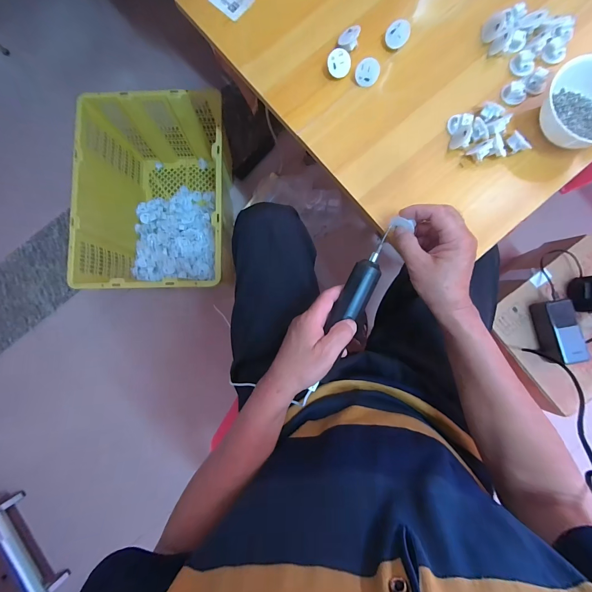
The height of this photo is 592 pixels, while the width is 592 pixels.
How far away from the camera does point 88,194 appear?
2.413 ft

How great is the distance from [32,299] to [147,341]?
0.369 meters

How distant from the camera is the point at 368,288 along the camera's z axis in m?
0.369

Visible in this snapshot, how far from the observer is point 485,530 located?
0.779 ft

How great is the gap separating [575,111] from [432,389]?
1.413 ft

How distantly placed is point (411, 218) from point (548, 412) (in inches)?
23.91

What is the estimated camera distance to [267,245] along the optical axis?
427 mm

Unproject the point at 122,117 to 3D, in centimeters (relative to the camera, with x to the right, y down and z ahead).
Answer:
(-45.4, -46.8, 76.9)

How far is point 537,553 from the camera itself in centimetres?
21.9

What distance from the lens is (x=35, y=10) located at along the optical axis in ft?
3.368

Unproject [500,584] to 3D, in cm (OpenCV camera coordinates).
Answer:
(13.4, 18.9, 19.2)

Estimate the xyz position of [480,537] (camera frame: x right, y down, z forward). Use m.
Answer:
(0.144, 0.188, 0.229)

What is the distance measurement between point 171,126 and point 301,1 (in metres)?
0.440

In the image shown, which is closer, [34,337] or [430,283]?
[430,283]

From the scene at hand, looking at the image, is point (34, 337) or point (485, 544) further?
point (34, 337)

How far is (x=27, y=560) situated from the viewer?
798 millimetres

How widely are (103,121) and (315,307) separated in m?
0.820

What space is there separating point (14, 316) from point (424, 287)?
1184 mm

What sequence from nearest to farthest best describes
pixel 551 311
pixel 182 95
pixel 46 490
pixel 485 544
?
pixel 485 544 < pixel 551 311 < pixel 182 95 < pixel 46 490

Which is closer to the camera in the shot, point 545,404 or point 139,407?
point 545,404

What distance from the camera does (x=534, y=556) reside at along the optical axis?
0.216m

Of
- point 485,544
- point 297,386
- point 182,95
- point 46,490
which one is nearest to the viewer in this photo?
point 485,544

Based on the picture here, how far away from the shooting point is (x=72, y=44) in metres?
1.141
